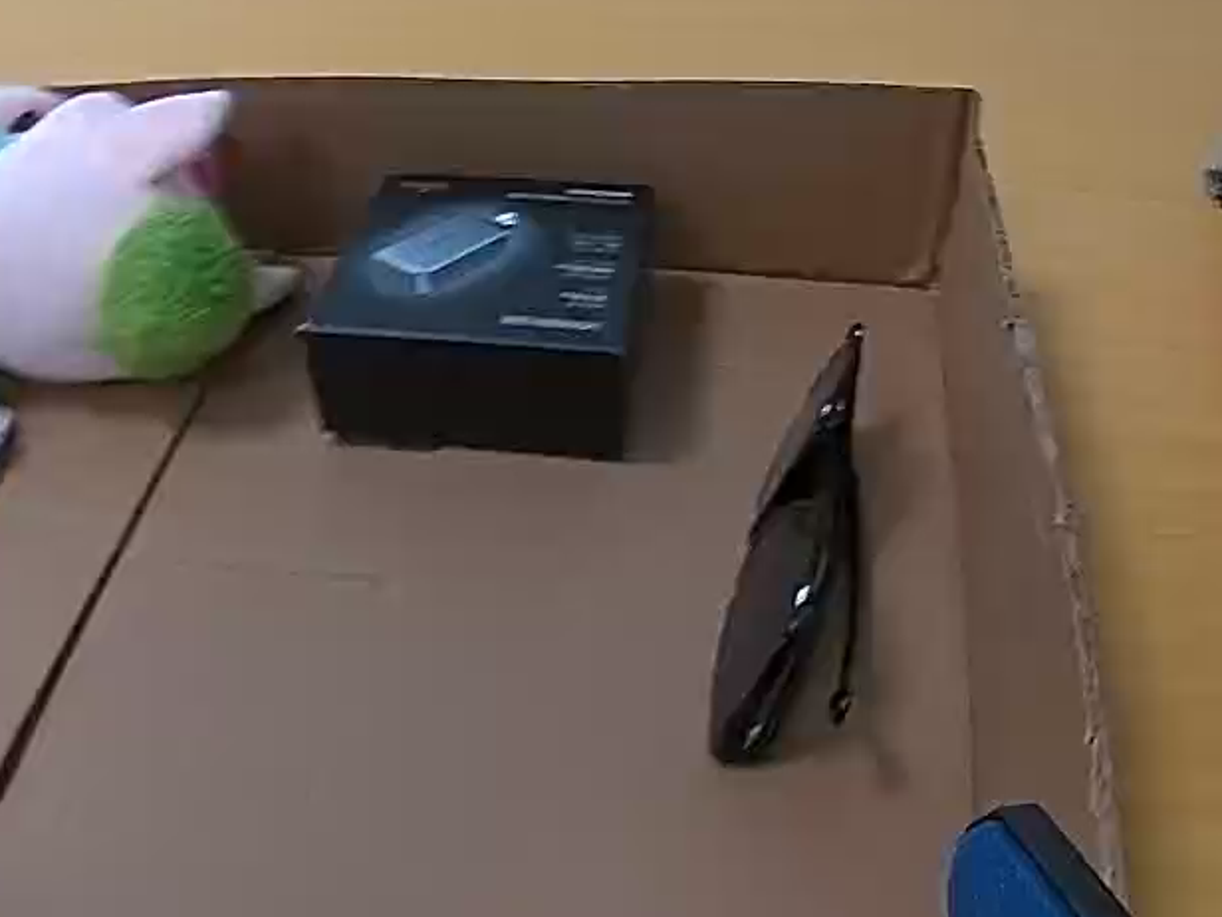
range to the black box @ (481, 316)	37 cm.
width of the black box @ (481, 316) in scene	10 cm.
